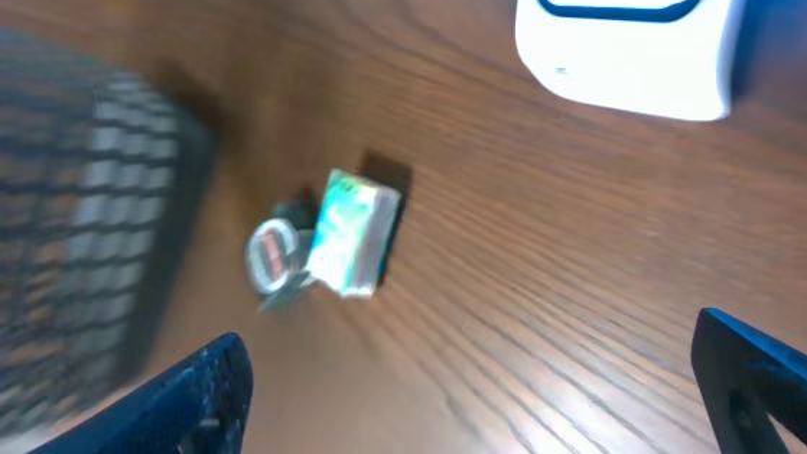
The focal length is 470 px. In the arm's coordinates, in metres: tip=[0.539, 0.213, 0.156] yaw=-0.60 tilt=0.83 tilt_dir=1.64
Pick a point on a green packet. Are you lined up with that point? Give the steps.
Green packet: pixel (354, 229)
Spot straight below the gripper: (648, 317)
Offset right in the picture ≈ -0.171 m
Offset up in the picture ≈ 0.050 m
Picture right, in the arm's axes = (cos(yaw), sin(yaw)) = (cos(-0.60), sin(-0.60)) = (0.825, -0.565)
Picture up, in the arm's axes = (-sin(yaw), cos(yaw)) = (0.565, 0.825)
Move = offset right * picture right + offset up * picture up = -0.171 * (0.825, -0.565) + 0.050 * (0.565, 0.825) = (-0.113, 0.138) m
New position = tip + move = (0.539, 0.213) + (-0.113, 0.138) = (0.426, 0.351) m
Distance to move = sqrt((-0.113)^2 + 0.138^2) = 0.178 m
Lined up (within 0.02 m)? 0.178 >= 0.02, so no
